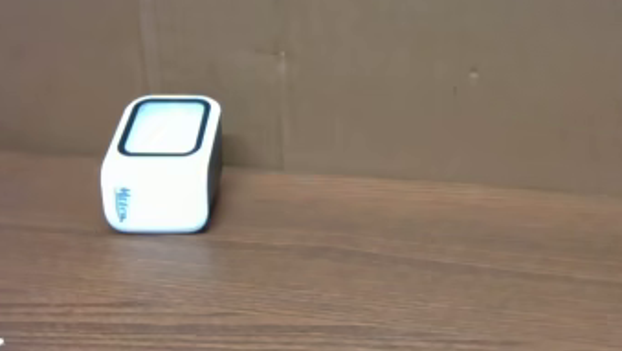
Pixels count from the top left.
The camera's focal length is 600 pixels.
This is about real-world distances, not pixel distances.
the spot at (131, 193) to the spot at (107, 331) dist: 6 in
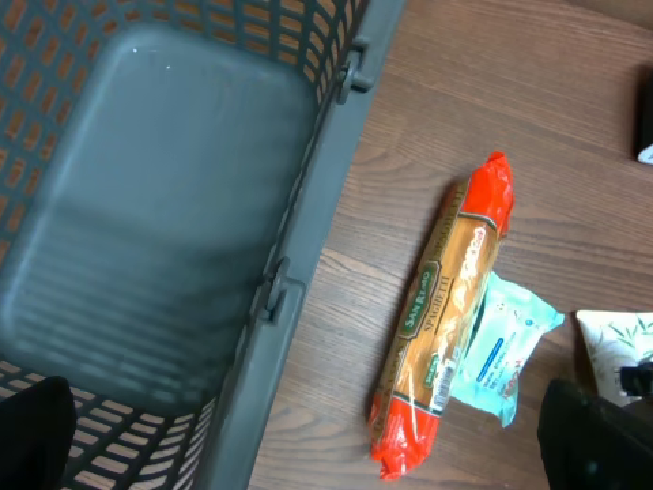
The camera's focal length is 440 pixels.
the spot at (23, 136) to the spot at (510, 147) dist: 19 in
